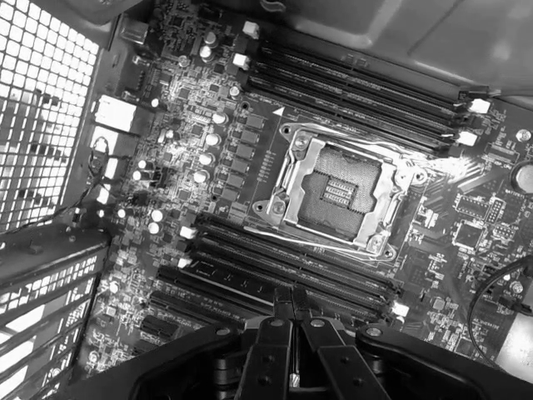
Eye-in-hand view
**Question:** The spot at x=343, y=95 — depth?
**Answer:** 21.3 centimetres.

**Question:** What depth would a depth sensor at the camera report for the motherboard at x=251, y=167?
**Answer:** 22.6 centimetres.

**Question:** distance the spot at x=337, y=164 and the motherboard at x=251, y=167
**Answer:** 5.9 centimetres.

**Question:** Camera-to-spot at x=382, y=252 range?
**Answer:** 22.2 centimetres.

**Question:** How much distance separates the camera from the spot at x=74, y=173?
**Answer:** 20.4 centimetres.

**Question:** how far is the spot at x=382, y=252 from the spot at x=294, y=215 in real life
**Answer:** 6.6 centimetres.

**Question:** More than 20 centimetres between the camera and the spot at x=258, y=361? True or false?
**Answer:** False.

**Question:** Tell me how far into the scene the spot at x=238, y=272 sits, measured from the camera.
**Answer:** 22.8 centimetres.

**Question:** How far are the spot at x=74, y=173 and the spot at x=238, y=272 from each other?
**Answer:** 12.3 centimetres.

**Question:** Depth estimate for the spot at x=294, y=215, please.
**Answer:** 21.8 centimetres.

